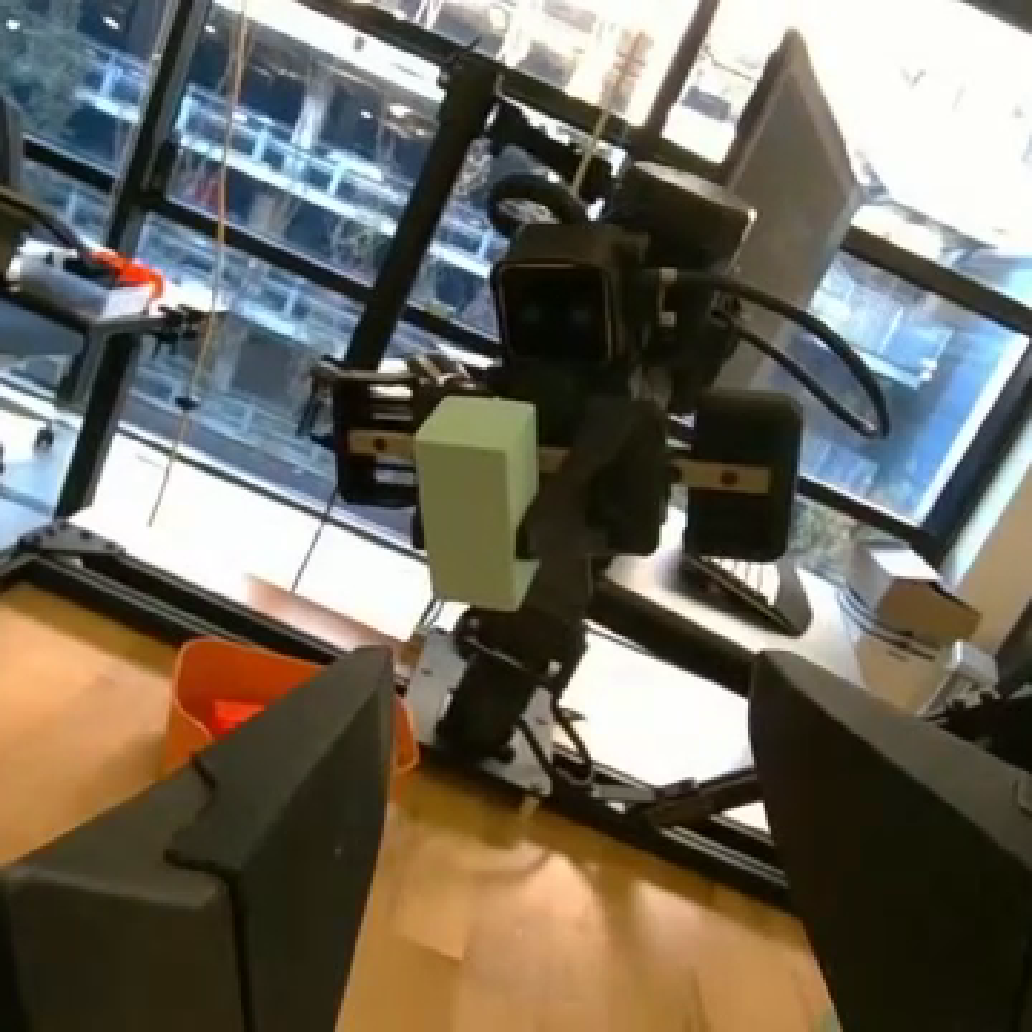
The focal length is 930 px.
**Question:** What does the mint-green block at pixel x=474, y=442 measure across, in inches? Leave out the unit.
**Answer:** 1.3

